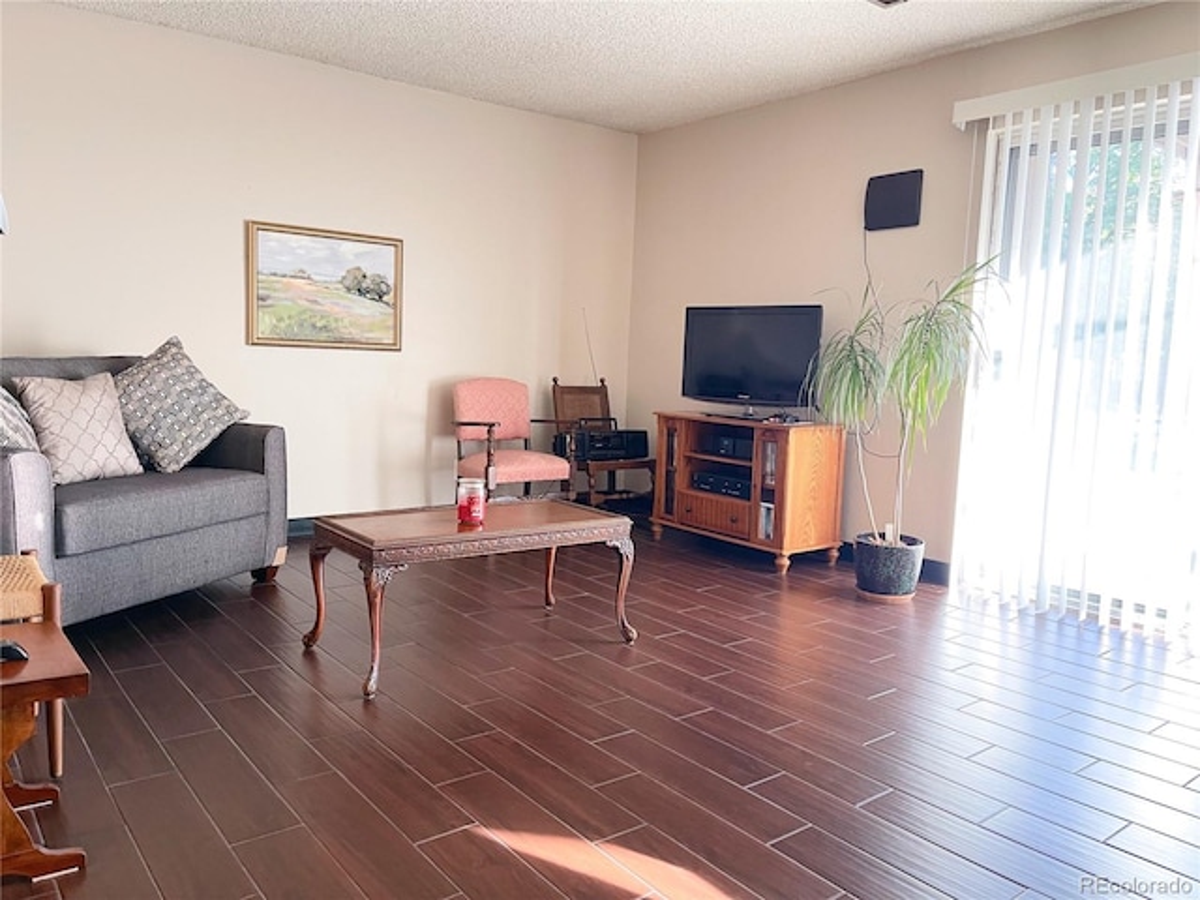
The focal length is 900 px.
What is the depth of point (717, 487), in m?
4.961
